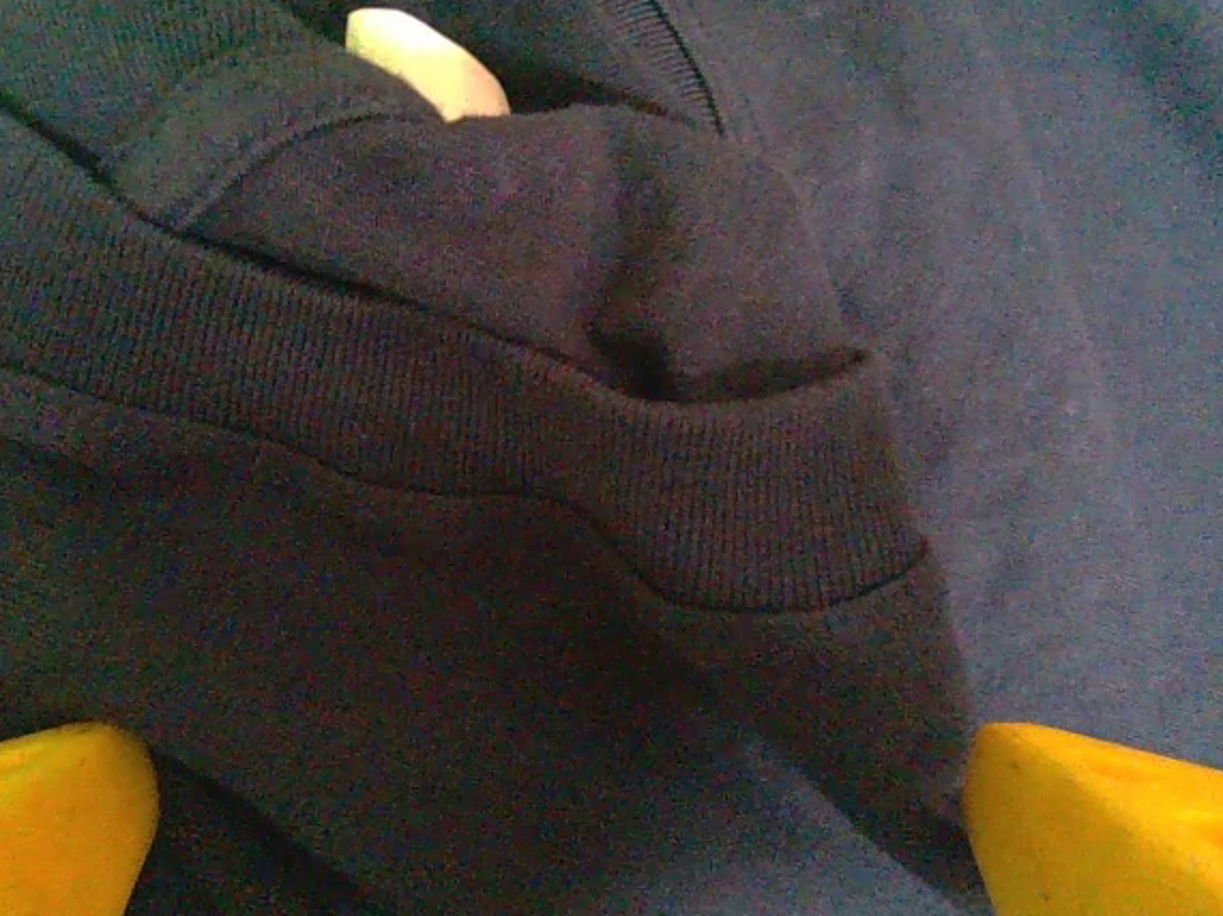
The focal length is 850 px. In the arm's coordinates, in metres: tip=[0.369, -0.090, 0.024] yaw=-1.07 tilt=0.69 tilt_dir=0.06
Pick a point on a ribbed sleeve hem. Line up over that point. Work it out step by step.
Ribbed sleeve hem: at (505, 432)
Where the gripper would land: (520, 744)
Error right in the picture ≈ -0.006 m
Error up in the picture ≈ 0.037 m
Picture right, in the arm's axes = (cos(yaw), sin(yaw)) = (cos(-1.07), sin(-1.07)) = (0.480, -0.877)
Picture up, in the arm's axes = (-sin(yaw), cos(yaw)) = (0.877, 0.480)
Move = error right × picture right + error up × picture up = -0.006 × (0.480, -0.877) + 0.037 × (0.877, 0.480) = (0.030, 0.023) m
New position = tip + move = (0.369, -0.090) + (0.030, 0.023) = (0.399, -0.067) m
Length of the move = √(0.030² + 0.023²) = 0.038 m
Already lined up (within 0.02 m)? 0.038 ≥ 0.02, so no
